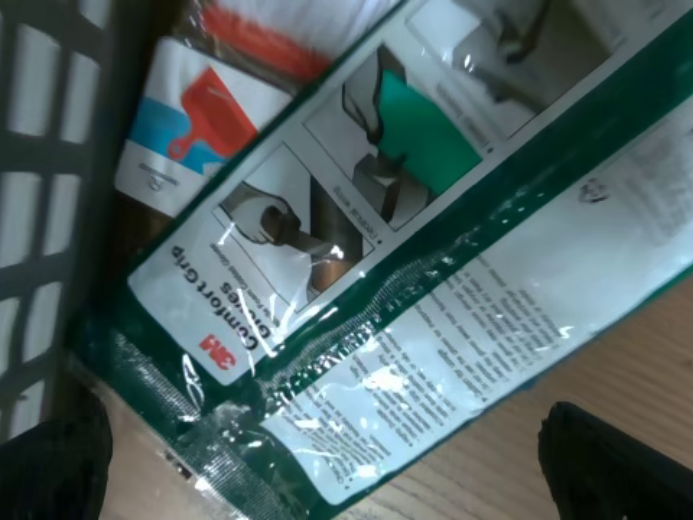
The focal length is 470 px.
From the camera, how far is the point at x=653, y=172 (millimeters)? 162 mm
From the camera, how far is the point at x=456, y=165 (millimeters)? 169 mm
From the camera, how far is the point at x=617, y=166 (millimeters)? 162 mm
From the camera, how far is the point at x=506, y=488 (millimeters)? 203 mm
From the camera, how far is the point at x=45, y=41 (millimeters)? 133 mm
